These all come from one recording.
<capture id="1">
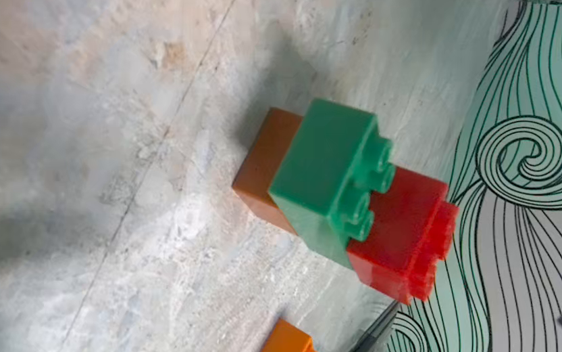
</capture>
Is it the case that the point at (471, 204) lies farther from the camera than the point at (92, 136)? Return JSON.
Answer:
{"answer": true}
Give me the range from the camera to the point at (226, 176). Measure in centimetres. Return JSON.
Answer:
{"answer_cm": 15.3}
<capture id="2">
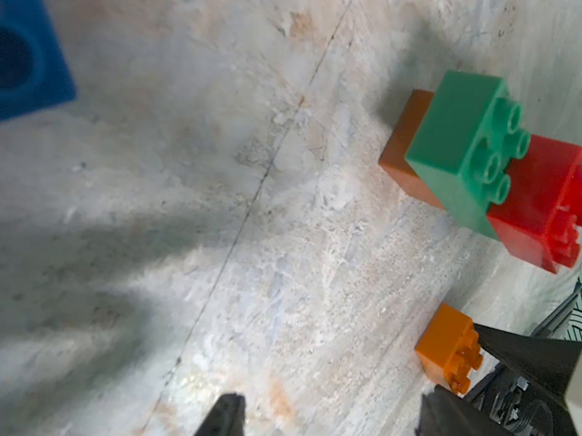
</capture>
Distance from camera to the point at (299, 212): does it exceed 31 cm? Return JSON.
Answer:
{"answer": false}
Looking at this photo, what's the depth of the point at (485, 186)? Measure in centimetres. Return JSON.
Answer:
{"answer_cm": 12.2}
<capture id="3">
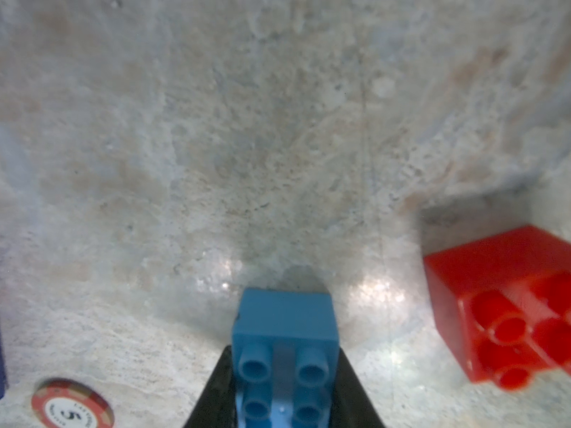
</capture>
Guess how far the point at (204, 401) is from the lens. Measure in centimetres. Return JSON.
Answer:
{"answer_cm": 6.4}
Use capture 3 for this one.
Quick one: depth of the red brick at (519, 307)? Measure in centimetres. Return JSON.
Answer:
{"answer_cm": 5.8}
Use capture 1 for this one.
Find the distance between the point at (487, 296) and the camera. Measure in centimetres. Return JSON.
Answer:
{"answer_cm": 77.4}
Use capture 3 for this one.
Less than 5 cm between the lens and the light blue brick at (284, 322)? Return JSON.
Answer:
{"answer": false}
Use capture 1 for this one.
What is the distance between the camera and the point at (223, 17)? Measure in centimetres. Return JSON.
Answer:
{"answer_cm": 12.3}
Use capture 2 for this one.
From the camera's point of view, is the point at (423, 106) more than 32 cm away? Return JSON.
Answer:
{"answer": false}
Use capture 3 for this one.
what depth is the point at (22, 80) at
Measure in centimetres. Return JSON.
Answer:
{"answer_cm": 6.6}
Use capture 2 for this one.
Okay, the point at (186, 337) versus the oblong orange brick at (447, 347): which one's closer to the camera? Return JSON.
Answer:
{"answer": "point at (186, 337)"}
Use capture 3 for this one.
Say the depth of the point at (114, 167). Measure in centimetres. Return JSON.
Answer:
{"answer_cm": 7.3}
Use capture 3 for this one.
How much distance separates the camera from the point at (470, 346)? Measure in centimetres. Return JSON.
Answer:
{"answer_cm": 6.6}
